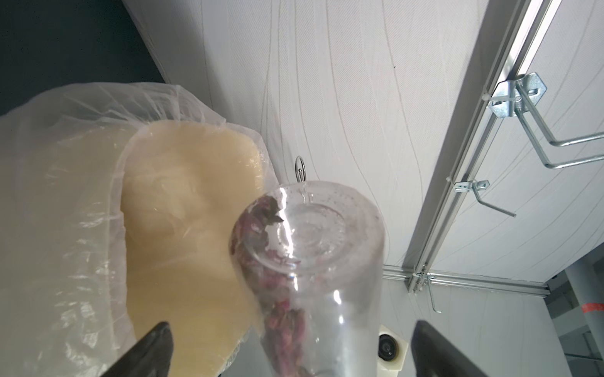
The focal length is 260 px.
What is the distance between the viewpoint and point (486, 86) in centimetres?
38.1

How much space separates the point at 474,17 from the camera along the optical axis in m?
0.356

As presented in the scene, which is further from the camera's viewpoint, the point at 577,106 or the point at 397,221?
the point at 397,221

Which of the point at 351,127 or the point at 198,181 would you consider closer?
the point at 198,181

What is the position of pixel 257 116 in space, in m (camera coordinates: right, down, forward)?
(-0.096, -0.141, 0.544)

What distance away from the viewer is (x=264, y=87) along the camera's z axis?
48.9 centimetres

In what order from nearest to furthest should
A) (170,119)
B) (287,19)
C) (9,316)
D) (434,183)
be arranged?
1. (9,316)
2. (170,119)
3. (287,19)
4. (434,183)

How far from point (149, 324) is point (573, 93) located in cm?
64.2

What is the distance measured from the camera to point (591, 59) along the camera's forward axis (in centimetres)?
36.7

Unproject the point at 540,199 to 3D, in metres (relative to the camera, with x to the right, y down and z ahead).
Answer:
(0.499, 0.021, 0.566)

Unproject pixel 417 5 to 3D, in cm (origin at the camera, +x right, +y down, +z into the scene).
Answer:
(15.4, -23.0, 35.8)

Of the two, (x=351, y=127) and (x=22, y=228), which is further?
(x=351, y=127)

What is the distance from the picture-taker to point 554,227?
2.051 ft

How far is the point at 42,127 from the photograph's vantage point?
0.386 feet

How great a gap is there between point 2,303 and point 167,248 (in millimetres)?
233

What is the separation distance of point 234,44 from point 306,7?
0.447 ft

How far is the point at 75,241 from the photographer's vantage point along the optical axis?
0.361 ft

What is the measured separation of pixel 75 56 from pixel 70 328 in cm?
38.6

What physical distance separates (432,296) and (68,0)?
108.2 cm

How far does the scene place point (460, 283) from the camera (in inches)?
34.11

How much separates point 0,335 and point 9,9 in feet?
1.185

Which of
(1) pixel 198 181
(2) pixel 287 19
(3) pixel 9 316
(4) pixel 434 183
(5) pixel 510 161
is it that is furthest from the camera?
(4) pixel 434 183

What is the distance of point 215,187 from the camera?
1.034ft
